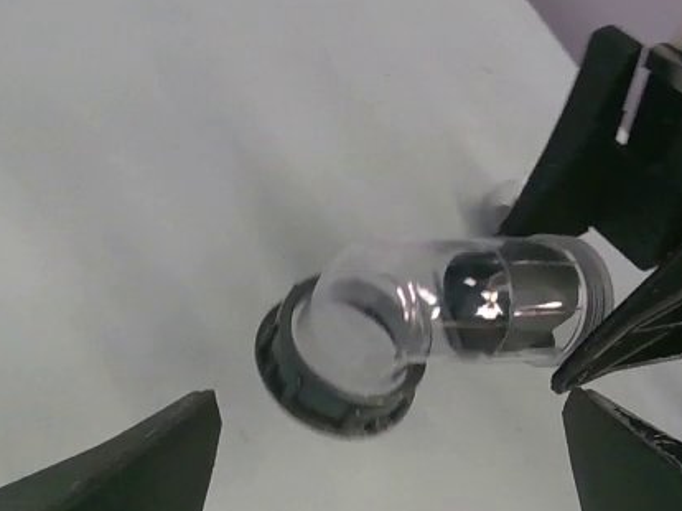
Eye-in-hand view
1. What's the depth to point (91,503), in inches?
roughly 3.5 in
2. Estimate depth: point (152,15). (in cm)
roughly 53.7 cm
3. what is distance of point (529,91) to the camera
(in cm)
roughly 72.9 cm
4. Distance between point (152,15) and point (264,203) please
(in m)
roughly 0.182 m
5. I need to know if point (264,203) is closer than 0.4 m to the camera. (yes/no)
no
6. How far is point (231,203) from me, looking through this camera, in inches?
roughly 18.7 in
